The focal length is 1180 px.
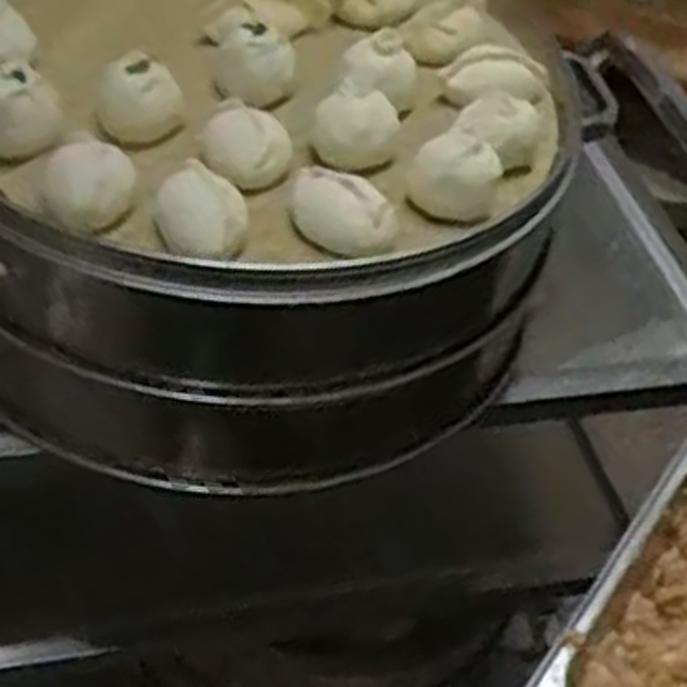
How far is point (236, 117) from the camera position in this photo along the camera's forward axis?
824 mm

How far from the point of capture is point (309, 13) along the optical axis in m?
0.954

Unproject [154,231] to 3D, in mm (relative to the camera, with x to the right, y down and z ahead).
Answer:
(-124, -74, 767)

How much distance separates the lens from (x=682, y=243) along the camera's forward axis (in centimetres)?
231.6

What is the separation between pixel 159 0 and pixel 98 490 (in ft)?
1.324

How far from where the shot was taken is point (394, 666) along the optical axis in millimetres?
1202

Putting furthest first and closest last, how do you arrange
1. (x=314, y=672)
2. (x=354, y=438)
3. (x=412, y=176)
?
(x=314, y=672), (x=354, y=438), (x=412, y=176)

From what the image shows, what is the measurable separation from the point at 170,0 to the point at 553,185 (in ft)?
1.210

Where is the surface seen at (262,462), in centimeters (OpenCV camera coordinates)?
(-6.1, 9.0, 89.5)

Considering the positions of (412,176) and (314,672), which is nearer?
(412,176)

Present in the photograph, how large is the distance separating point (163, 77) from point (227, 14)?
0.151 metres

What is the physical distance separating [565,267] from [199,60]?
1.146 ft

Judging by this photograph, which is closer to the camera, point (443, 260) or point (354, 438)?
point (443, 260)

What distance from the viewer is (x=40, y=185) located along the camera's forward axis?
77.6 centimetres

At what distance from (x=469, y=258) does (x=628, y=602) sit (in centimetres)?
23.6

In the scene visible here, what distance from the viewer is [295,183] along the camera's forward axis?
2.577 ft

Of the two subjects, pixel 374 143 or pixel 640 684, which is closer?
pixel 640 684

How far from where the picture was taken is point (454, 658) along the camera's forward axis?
121.7cm

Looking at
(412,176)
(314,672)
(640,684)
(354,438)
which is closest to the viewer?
(640,684)

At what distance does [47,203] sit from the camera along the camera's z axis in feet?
2.540

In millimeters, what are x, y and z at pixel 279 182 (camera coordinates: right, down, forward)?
(-44, -112, 813)

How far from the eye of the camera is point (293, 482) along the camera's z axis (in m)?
0.904

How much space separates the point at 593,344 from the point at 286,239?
14.09 inches
